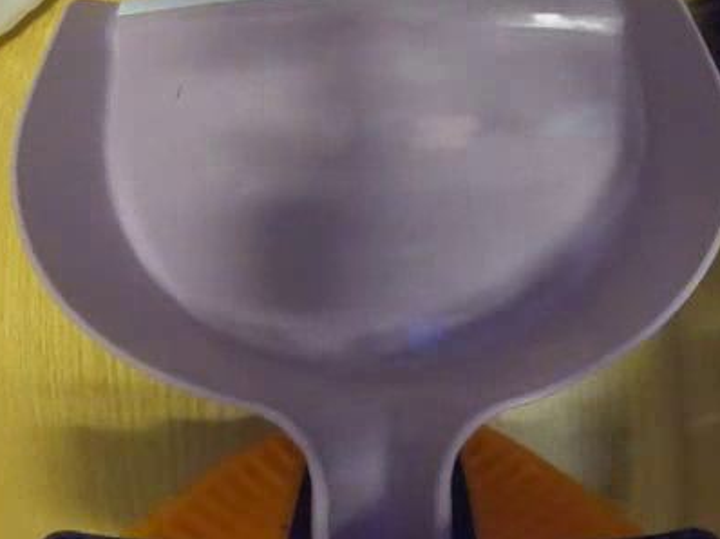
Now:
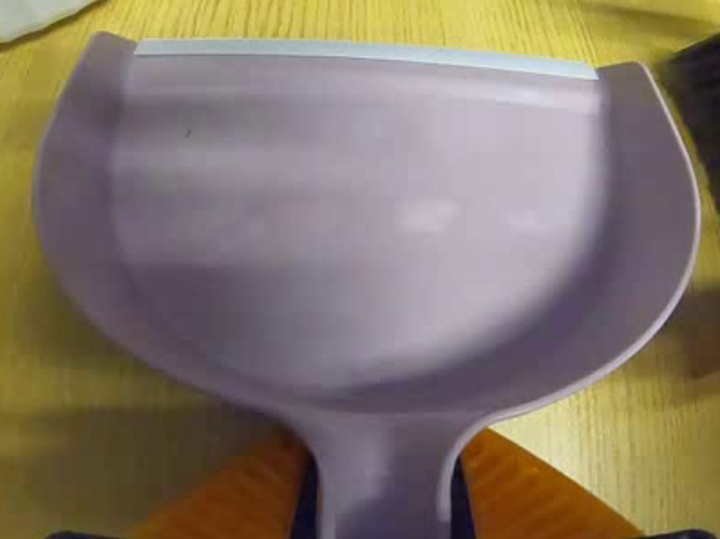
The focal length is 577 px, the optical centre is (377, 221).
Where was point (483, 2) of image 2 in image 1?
out of view
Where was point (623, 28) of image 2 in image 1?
out of view
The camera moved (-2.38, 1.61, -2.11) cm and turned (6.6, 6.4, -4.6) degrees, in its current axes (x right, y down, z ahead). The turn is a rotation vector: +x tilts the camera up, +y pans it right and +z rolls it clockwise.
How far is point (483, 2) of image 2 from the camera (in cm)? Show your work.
In image 1: out of view, so can't triangulate
Depth by eye: about 19.4 cm
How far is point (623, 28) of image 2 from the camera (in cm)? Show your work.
In image 1: out of view, so can't triangulate
Depth by eye: about 20.3 cm
